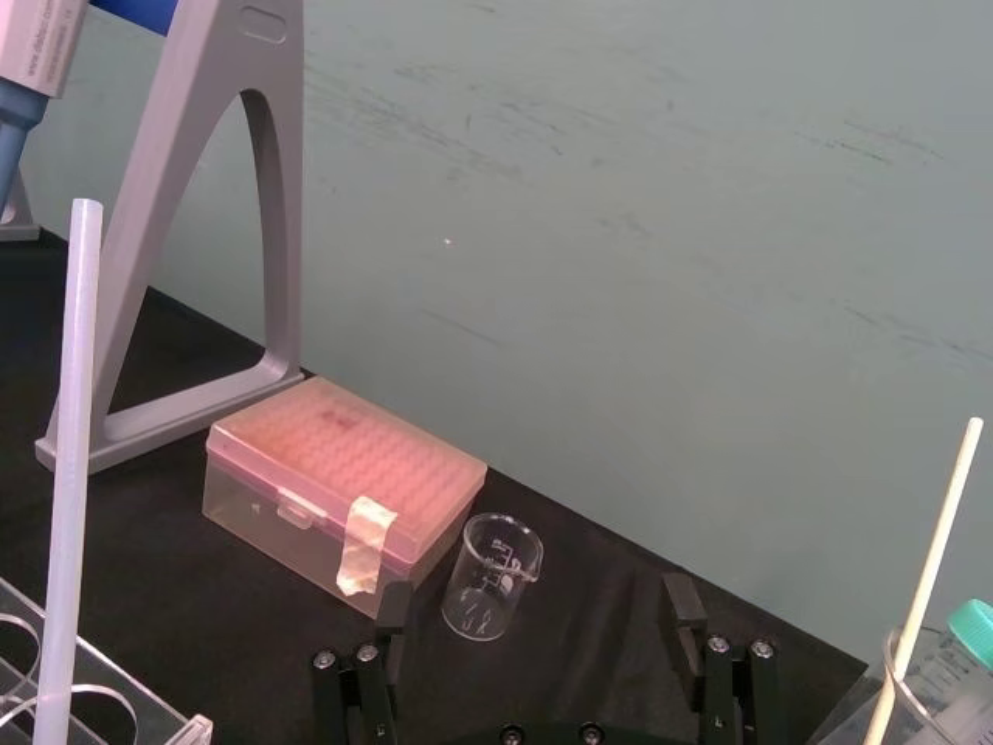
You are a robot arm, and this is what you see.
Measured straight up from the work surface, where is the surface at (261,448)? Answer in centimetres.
5.1 cm
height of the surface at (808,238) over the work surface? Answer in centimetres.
20.0 cm
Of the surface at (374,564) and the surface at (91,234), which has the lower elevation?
the surface at (374,564)
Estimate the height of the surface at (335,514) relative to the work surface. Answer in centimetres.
4.6 cm
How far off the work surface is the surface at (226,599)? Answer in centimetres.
0.0 cm
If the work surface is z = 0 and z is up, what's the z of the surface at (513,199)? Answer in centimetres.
13.0 cm
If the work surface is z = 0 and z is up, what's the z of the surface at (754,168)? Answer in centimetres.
23.8 cm
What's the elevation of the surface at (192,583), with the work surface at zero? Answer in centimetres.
0.0 cm
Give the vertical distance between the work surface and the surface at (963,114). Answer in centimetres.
32.9 cm
